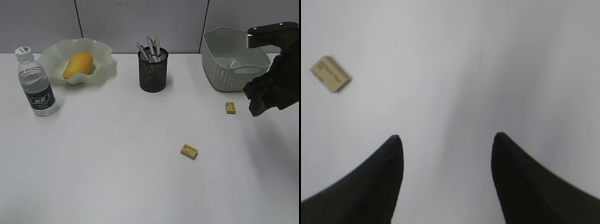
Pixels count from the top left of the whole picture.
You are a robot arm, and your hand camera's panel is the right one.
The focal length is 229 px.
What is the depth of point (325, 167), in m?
0.256
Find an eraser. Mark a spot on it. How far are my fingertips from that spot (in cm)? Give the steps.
Where the fingertips would meet: pixel (449, 151), depth ≈ 12.1 cm
Eraser: pixel (331, 74), depth ≈ 22.7 cm
Forward = object depth - fingertip depth = 22.7 - 12.1 = 10.6 cm
Right of the fingertips ≈ -11.7 cm
Down from the fingertips ≈ -5.4 cm
Straight-line distance = √(forward² + right² + down²) = √(10.6² + (-11.7)² + (-5.4)²) = 16.7 cm
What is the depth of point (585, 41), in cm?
24.6
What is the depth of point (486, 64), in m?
0.244
